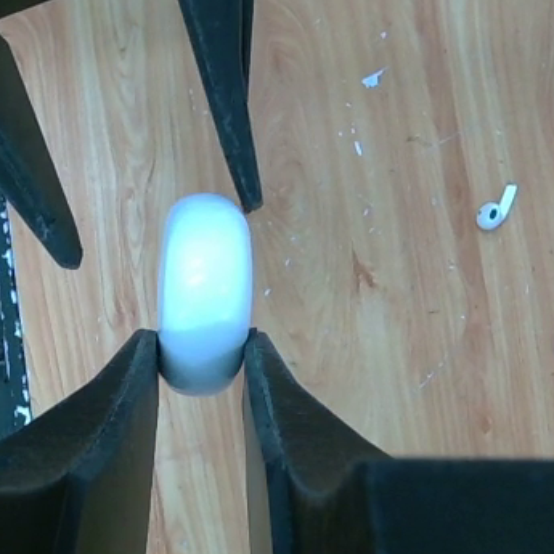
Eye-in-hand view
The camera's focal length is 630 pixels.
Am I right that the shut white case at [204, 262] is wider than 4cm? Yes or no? No.
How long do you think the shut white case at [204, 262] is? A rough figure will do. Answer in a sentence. It measures roughly 5cm.
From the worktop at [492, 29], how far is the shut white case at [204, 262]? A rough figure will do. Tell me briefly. Looks like 32cm.
